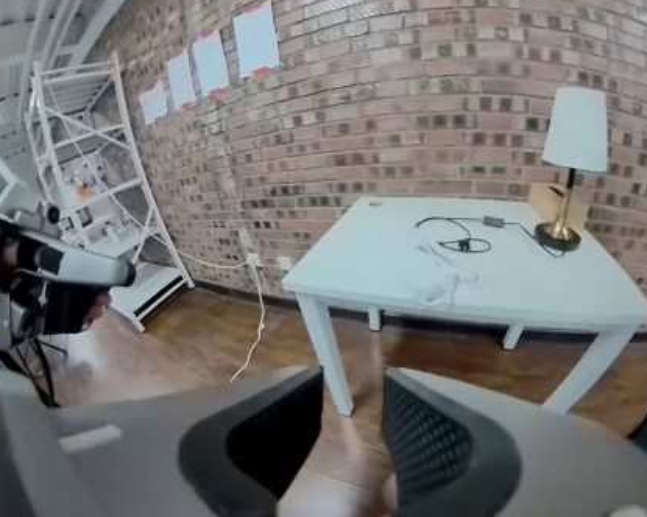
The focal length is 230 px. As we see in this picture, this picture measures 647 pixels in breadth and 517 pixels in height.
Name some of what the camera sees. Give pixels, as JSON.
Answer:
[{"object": "lamp", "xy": [576, 133]}]

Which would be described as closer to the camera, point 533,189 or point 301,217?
point 533,189

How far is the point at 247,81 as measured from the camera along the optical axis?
90.4 centimetres

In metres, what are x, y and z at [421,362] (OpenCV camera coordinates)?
(0.477, 0.522, 1.052)

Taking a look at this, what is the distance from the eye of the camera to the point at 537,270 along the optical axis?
0.379 m

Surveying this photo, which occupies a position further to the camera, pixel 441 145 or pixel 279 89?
pixel 279 89

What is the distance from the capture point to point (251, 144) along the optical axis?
3.507 feet

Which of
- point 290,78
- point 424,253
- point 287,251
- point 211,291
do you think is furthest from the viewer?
point 211,291

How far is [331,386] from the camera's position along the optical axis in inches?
31.93

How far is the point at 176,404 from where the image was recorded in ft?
0.205

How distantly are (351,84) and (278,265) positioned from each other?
1.038m

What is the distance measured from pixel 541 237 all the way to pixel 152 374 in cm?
204.2

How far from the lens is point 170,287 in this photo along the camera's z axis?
191.8cm

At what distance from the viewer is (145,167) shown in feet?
5.139

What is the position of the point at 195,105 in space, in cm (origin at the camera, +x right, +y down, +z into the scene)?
(-71.7, -82.1, 108.4)

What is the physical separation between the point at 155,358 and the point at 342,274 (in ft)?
5.390

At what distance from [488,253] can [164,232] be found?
217.6 cm

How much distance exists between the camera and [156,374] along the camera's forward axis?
129.3cm
